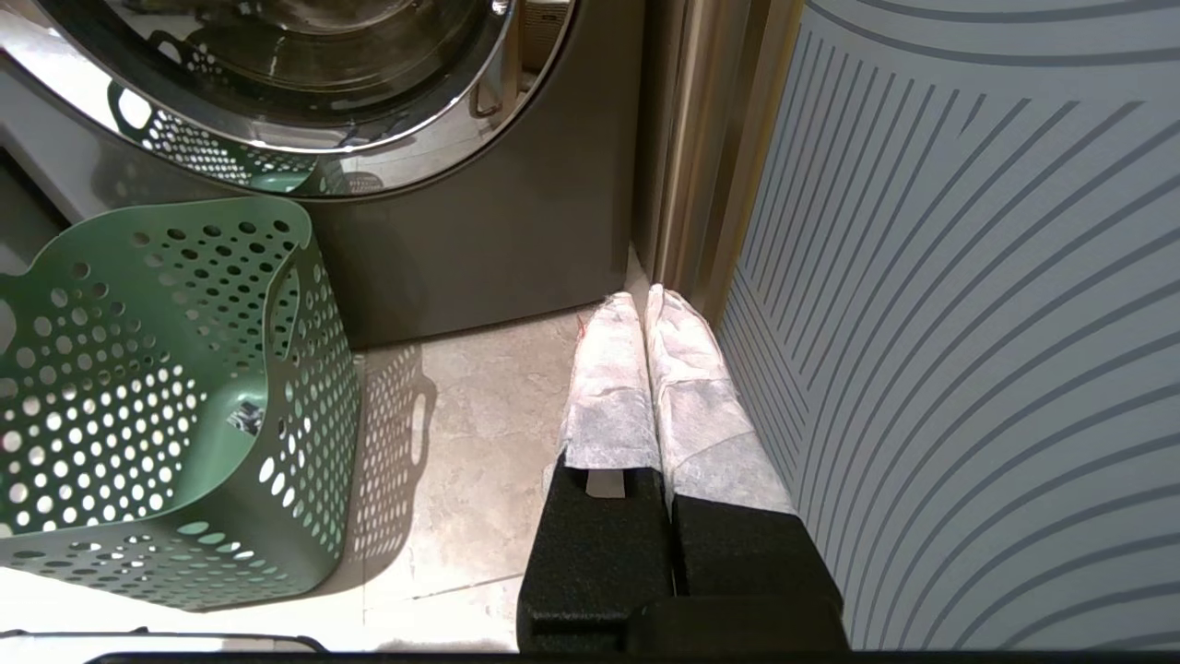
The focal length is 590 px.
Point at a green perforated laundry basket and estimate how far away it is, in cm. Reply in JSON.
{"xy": [182, 393], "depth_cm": 77.1}
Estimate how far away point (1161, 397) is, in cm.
15.7
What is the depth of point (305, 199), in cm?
66.4
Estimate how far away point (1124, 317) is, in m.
0.163
